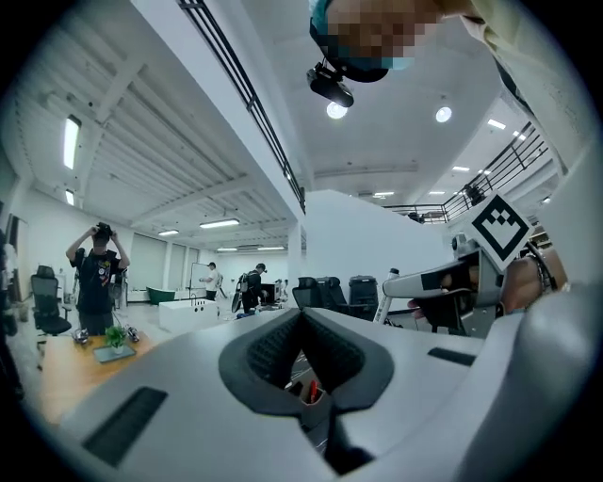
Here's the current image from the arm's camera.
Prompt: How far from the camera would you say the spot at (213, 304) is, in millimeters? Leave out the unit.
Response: 3719

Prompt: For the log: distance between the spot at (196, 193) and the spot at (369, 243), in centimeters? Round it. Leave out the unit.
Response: 416

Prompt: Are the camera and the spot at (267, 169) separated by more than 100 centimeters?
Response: Yep

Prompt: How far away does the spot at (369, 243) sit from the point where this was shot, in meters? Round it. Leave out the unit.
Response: 3.57

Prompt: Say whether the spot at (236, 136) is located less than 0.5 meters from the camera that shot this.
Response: Nope

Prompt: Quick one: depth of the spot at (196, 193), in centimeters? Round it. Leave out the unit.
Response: 231

